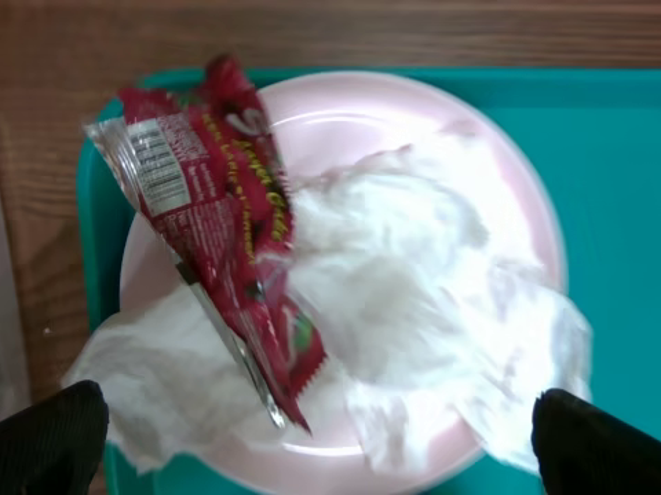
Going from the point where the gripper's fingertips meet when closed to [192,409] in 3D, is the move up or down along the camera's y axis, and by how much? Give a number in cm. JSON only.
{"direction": "down", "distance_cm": 2.9}

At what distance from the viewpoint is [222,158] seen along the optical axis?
0.502ft

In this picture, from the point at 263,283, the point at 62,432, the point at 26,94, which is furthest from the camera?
the point at 26,94

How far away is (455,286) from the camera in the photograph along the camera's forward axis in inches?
7.98

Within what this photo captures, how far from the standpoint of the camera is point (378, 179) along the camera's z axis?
0.189 m

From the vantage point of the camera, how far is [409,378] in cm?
20.0

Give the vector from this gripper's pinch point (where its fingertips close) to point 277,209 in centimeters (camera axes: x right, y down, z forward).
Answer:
(-1.5, -4.7, 5.8)

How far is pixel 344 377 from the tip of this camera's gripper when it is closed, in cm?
10.6

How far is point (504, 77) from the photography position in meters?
0.192

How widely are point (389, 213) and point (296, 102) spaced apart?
0.196 feet

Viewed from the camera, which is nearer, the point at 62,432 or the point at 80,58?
the point at 62,432

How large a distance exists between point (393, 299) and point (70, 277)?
14.4cm

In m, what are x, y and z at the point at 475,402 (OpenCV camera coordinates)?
(0.065, 0.069, 0.201)

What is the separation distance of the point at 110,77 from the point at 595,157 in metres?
0.222

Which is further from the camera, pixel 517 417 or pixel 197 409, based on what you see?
pixel 517 417

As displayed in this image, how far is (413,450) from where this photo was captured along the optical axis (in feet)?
0.668

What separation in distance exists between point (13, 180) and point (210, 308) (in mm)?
107

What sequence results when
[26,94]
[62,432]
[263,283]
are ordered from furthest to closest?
1. [26,94]
2. [263,283]
3. [62,432]

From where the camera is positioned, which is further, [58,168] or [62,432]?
[58,168]

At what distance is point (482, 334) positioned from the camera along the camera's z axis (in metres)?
0.202

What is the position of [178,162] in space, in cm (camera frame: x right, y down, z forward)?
(-5.3, -3.0, 15.5)

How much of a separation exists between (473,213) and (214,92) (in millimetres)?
117

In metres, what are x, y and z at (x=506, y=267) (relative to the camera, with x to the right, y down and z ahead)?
(0.078, 0.009, 0.199)

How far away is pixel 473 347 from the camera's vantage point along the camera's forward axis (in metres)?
0.201

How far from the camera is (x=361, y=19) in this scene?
196 millimetres

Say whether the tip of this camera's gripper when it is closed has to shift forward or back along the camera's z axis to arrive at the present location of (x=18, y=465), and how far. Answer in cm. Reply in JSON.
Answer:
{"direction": "back", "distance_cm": 2.8}

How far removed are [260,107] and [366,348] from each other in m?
0.108
